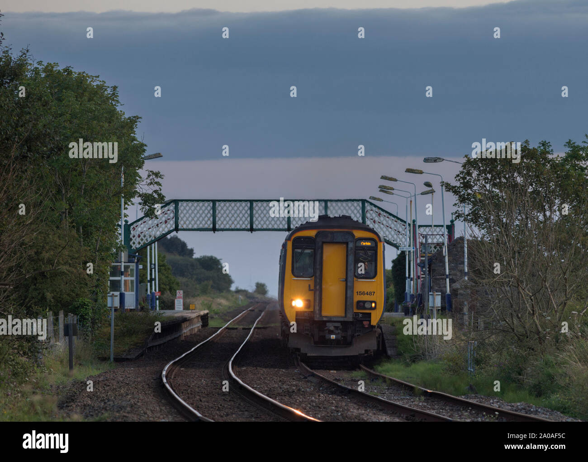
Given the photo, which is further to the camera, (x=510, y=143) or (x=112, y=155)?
(x=510, y=143)

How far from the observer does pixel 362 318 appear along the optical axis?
19750 millimetres

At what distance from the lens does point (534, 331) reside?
16.2 m

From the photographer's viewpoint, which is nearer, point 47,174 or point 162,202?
point 47,174

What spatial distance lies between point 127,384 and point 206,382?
1.82 meters

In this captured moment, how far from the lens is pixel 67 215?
2431 cm

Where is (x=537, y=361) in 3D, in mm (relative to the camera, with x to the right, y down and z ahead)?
(5345, 2864, 15266)

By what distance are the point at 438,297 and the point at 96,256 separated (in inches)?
581

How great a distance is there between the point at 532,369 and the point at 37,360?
1173 cm

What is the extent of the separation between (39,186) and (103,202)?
148 inches

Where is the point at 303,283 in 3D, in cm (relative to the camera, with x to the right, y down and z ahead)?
(26, 148, 1973)

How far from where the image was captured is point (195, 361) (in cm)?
2205

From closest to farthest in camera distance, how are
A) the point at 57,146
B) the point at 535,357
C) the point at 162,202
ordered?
the point at 535,357, the point at 57,146, the point at 162,202

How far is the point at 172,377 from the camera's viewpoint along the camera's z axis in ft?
56.3

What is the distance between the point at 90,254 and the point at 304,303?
7.28 meters

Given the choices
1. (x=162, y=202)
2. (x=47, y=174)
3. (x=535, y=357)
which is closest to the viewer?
(x=535, y=357)

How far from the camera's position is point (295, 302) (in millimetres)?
19734

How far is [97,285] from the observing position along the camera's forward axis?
2642cm

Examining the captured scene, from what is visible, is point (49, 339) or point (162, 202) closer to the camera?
point (49, 339)

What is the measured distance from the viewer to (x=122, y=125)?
29.6 metres

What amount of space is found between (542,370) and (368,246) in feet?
21.6

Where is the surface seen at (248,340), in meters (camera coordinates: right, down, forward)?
(-2.00, 4.88, 30.95)

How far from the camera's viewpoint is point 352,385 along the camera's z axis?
53.6 feet
